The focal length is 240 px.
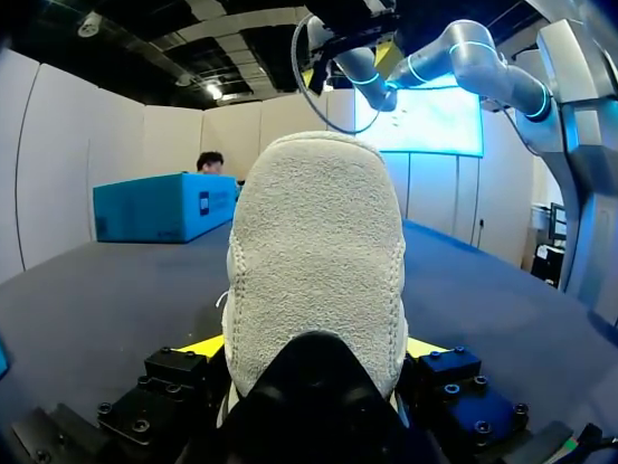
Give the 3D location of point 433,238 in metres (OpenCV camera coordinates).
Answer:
(0.311, 0.013, 0.537)

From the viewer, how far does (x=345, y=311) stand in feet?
0.281

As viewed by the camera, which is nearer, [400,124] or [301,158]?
[301,158]

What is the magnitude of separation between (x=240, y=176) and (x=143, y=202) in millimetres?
2265

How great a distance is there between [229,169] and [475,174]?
2.704 m

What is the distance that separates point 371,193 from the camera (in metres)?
0.097

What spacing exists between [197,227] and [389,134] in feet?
5.508

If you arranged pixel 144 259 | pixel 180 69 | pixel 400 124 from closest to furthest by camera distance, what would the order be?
pixel 144 259 → pixel 400 124 → pixel 180 69

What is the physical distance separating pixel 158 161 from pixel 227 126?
904 millimetres

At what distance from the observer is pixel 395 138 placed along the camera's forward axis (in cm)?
166.7

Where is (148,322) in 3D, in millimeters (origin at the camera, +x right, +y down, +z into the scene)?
(-142, 77, 161)

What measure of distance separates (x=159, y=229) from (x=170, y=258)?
13.4 centimetres

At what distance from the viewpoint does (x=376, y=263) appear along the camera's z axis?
92mm

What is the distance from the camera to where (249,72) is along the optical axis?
4.325 metres

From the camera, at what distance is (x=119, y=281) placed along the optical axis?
23.3 centimetres

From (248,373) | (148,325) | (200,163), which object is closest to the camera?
(248,373)

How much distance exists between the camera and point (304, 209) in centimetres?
9.4

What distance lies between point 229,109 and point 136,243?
259.5 cm

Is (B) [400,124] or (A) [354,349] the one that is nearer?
(A) [354,349]

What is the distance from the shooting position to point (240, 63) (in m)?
4.020

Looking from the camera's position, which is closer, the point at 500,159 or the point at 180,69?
the point at 500,159

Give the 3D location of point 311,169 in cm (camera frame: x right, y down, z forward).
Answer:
(0.1, -2.6, 9.6)

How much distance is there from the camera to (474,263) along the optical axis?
343 millimetres
